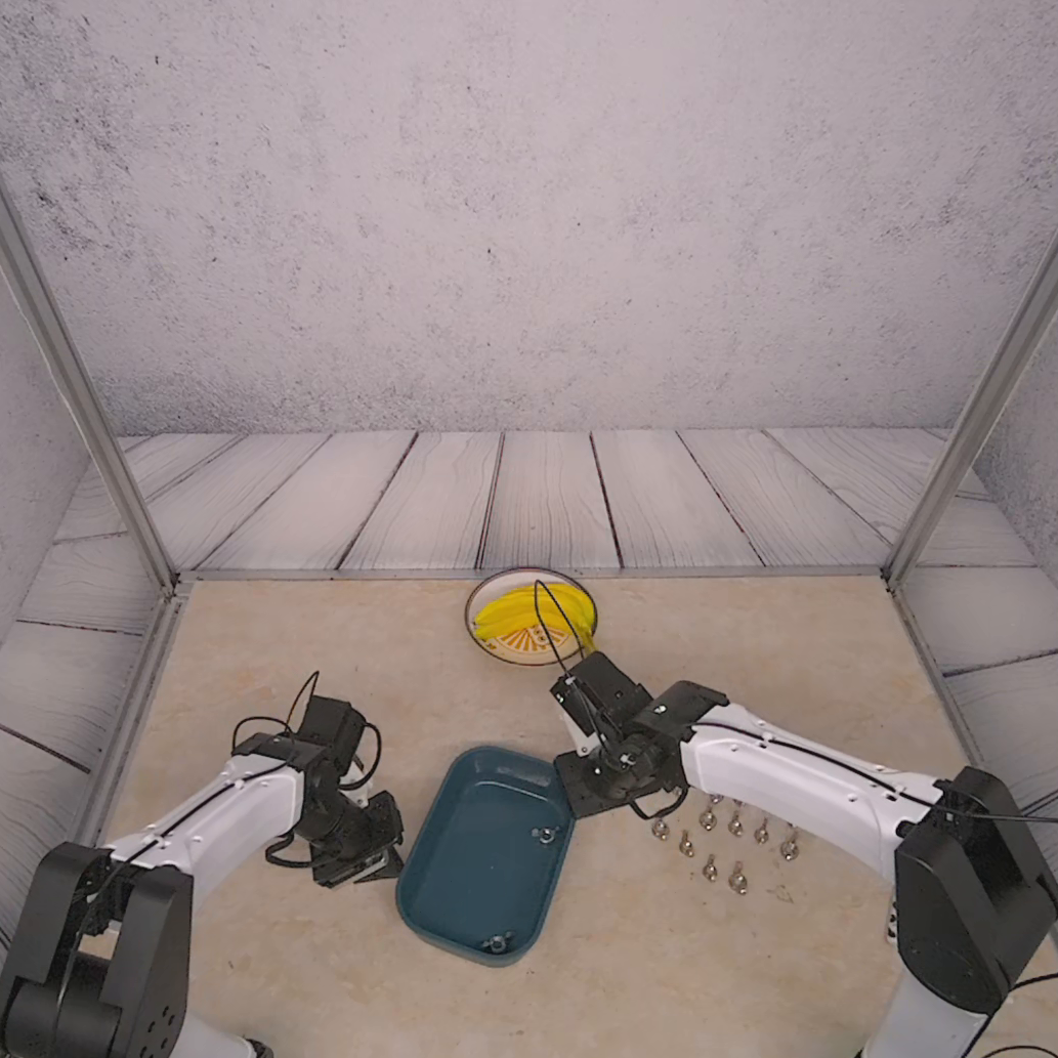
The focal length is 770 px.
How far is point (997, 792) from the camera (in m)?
0.488
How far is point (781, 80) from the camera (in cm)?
77.5
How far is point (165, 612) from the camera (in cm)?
124.0
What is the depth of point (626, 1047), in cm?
79.9
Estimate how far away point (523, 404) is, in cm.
104.7
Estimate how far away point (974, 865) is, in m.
0.516
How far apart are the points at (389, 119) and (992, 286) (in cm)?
72.6
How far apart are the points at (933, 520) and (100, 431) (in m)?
1.199
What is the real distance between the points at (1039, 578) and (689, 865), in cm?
55.8
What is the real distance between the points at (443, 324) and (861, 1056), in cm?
88.7
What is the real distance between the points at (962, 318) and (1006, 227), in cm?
10.6
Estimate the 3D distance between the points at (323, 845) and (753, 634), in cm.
71.4
